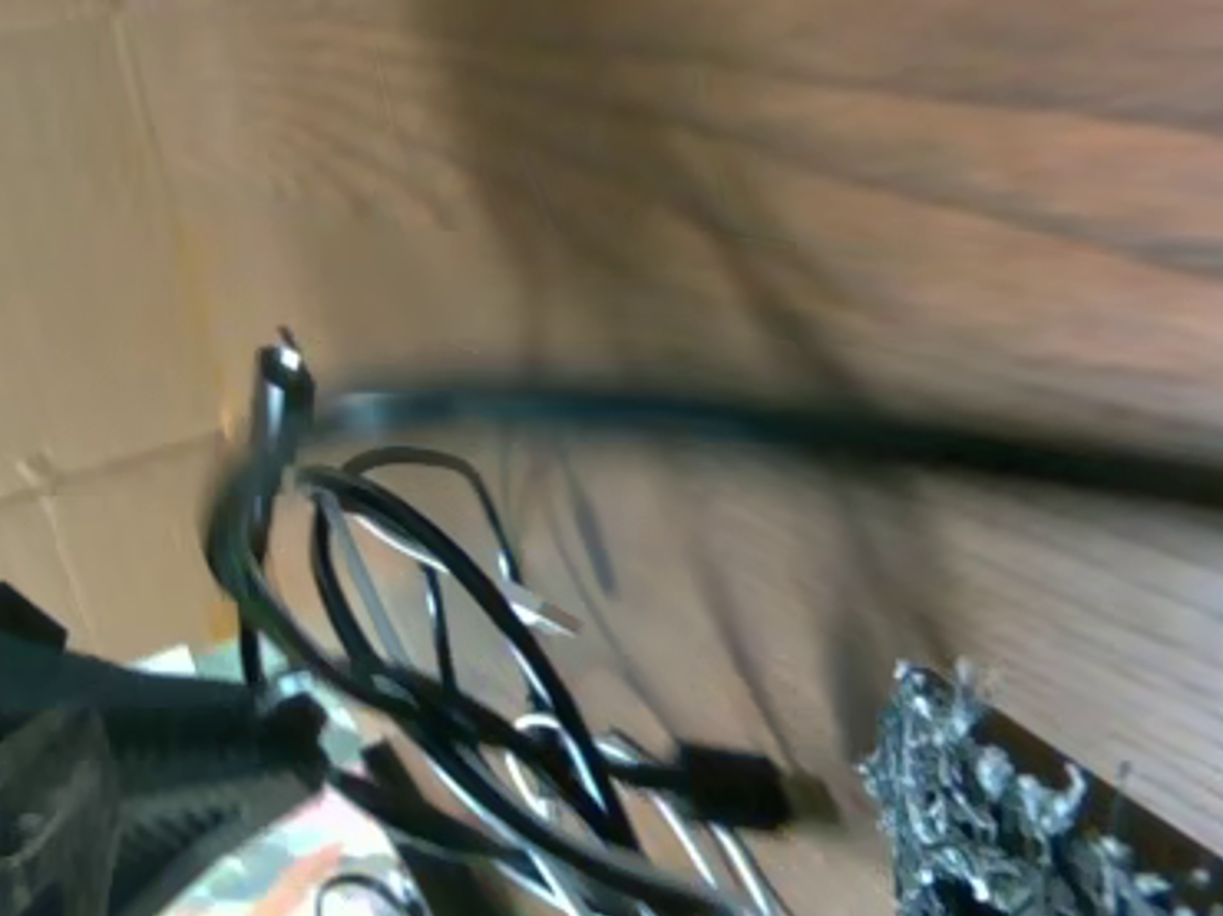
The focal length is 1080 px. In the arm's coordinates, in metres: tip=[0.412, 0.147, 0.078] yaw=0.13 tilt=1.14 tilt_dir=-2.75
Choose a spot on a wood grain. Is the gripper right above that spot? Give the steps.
Wood grain: pixel (989, 110)
Going straight down, the gripper lands at: (1152, 499)
Offset right in the image: about -0.036 m
Offset up in the image: about 0.034 m
Image right, in the arm's axes = (cos(yaw), sin(yaw)) = (cos(0.13), sin(0.13)) = (0.992, 0.130)
Image up, in the arm's axes = (-sin(yaw), cos(yaw)) = (-0.130, 0.992)
Move = offset right * image right + offset up * image up = -0.036 * (0.992, 0.130) + 0.034 * (-0.130, 0.992) = (-0.040, 0.029) m
Target = tip + move = (0.412, 0.147) + (-0.040, 0.029) = (0.372, 0.176) m
Distance to move = sqrt((-0.040)^2 + 0.029^2) = 0.049 m
Lined up (within 0.02 m)? 0.049 >= 0.02, so no
